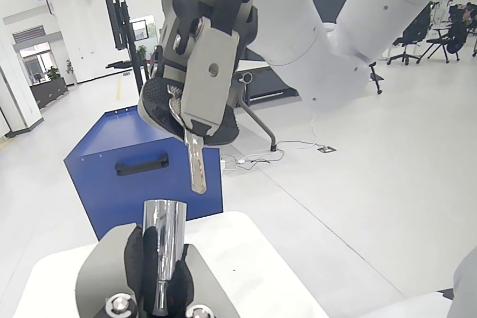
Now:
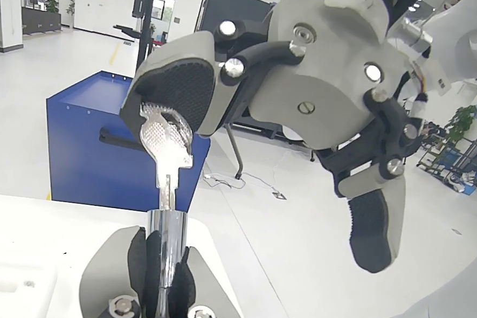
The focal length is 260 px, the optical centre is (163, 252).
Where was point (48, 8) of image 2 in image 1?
[51, 77]
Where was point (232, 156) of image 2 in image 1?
[259, 131]
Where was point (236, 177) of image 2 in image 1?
[272, 150]
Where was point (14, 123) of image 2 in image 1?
[56, 186]
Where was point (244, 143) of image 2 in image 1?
[268, 112]
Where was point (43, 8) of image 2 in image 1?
[48, 78]
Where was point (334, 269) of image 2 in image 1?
[420, 204]
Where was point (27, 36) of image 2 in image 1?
[43, 109]
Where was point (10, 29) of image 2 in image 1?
[28, 109]
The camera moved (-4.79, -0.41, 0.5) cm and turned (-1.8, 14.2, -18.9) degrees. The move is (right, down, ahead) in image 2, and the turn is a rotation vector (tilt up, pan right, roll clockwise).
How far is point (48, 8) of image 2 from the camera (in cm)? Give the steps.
In image 1: (51, 77)
Lens distortion: too large to triangulate
Depth ≈ 508.8 cm
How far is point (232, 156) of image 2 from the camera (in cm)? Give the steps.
In image 1: (259, 131)
Lens distortion: small
Corrected for the turn = (259, 131) rotated by (1.8, -14.2, 18.9) degrees = (225, 156)
Disparity in x = 225 - 232 = -7 px, too small to triangulate
Depth ≈ 311.2 cm
